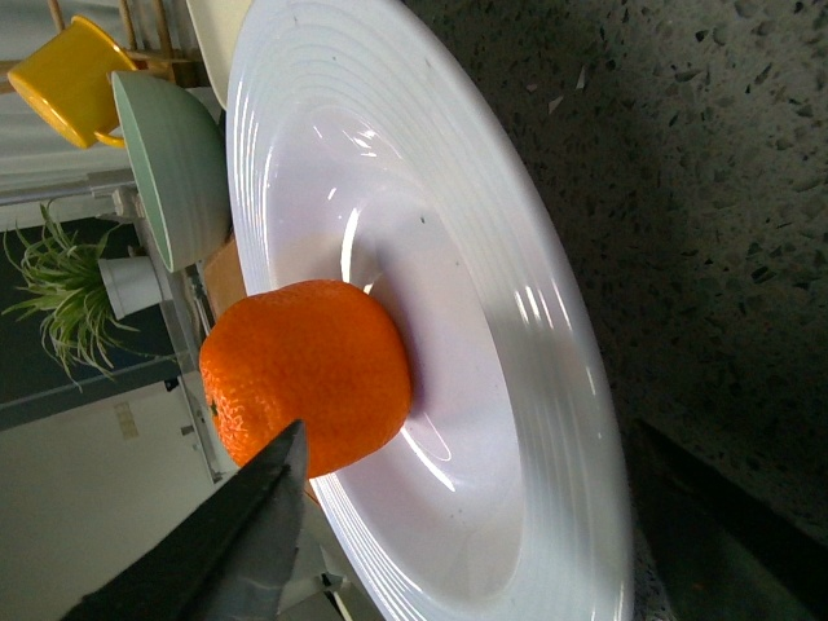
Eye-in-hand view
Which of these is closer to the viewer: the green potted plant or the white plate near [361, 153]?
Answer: The white plate.
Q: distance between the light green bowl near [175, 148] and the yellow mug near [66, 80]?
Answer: Approximately 14.2 centimeters.
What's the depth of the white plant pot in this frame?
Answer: Approximately 140.3 centimeters.
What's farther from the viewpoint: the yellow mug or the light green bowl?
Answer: The yellow mug.
